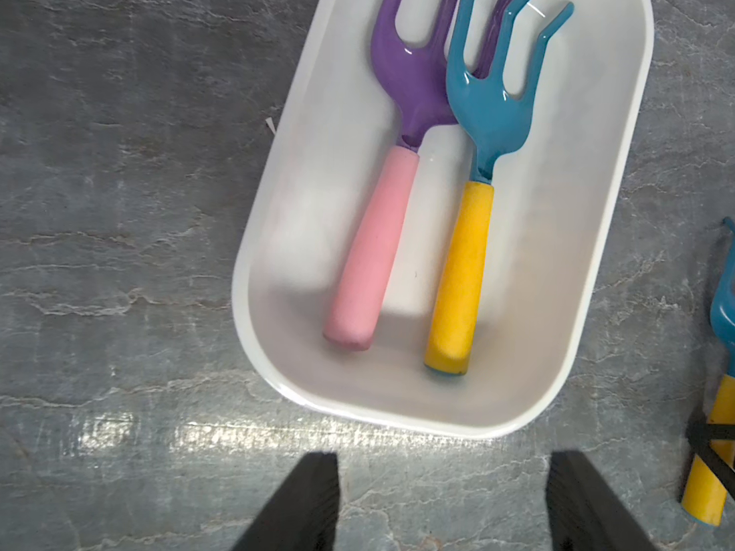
gripper approach distance the teal rake at 482,103 (cm)	19.1
gripper approach distance the pink-handled rake at 378,241 (cm)	14.3
gripper approach distance the storage box at 552,213 (cm)	17.3
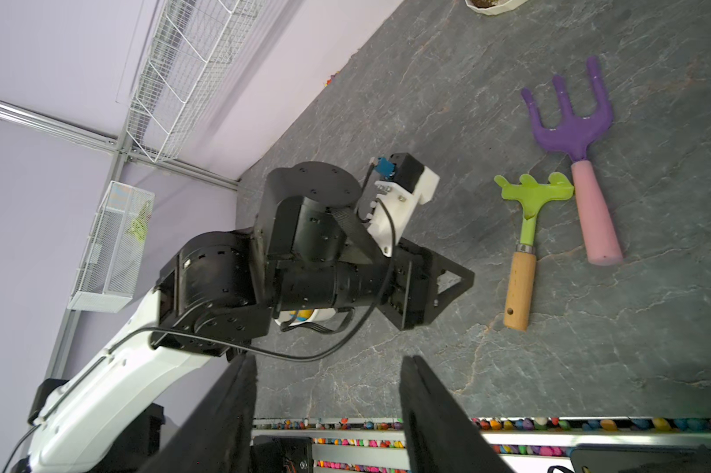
gripper approach distance the green rake at 525,243 (cm)	22.8
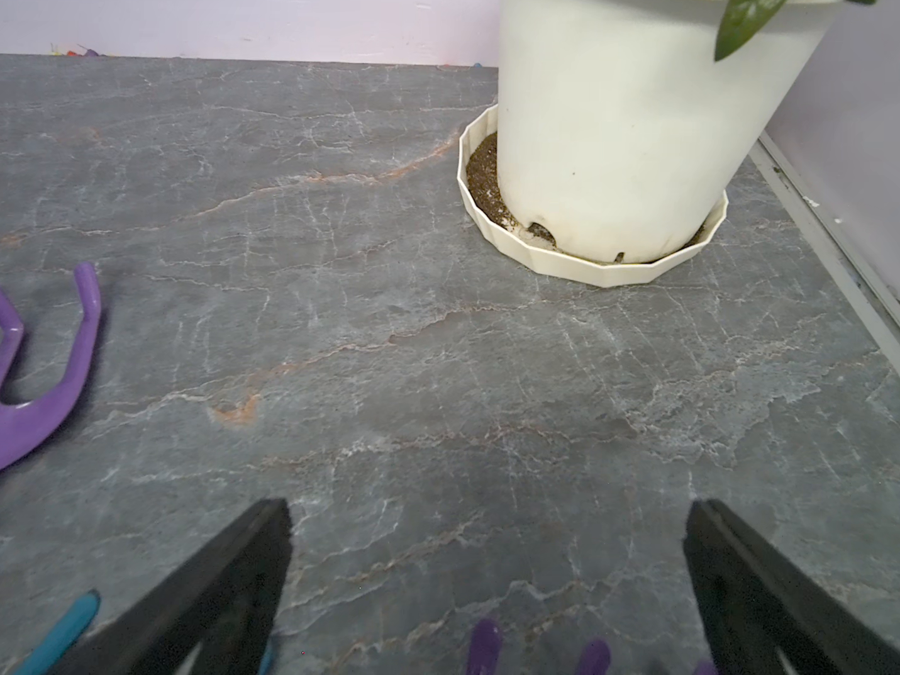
gripper approach distance the potted plant at 614,104 (cm)	11.4
